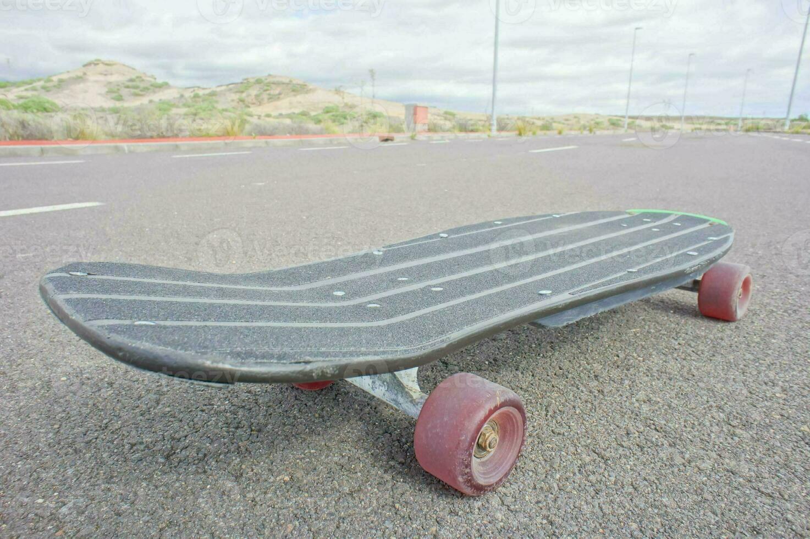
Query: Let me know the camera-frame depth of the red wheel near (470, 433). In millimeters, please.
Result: 449 mm.
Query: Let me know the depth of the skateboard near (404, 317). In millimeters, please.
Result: 504 mm.
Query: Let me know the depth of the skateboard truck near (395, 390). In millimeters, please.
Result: 494 mm.
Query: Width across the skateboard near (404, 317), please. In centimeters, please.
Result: 17.2 cm.
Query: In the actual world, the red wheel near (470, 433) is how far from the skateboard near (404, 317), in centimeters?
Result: 9.9 cm.
